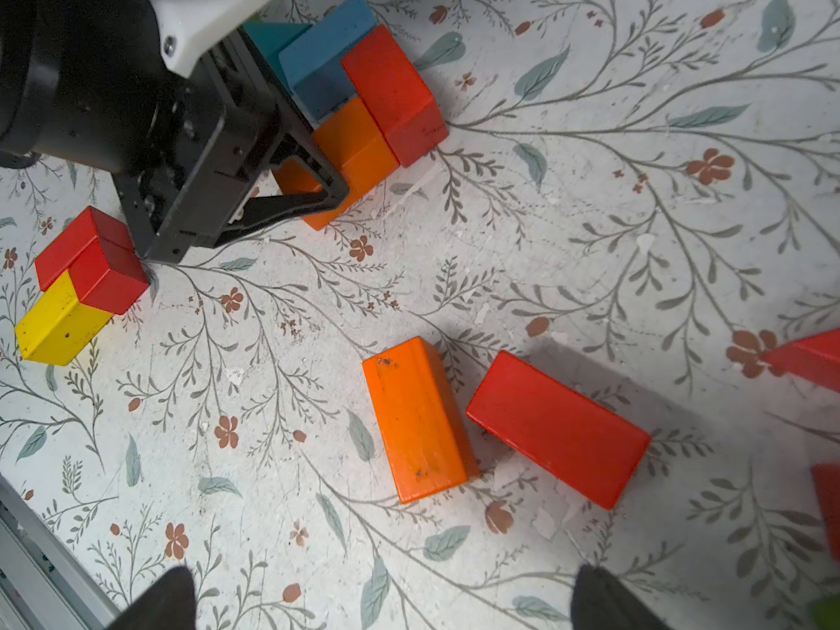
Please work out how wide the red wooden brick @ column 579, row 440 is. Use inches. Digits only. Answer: 1.1
